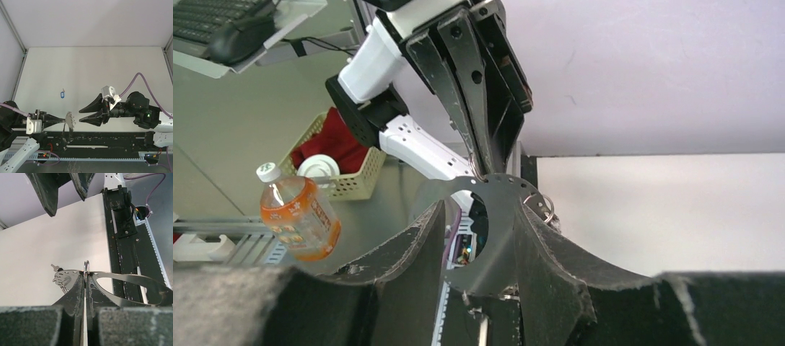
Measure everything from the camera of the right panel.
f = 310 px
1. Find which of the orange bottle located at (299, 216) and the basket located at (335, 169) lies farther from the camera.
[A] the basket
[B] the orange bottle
[A] the basket
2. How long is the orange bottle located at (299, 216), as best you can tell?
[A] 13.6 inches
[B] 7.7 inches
[B] 7.7 inches
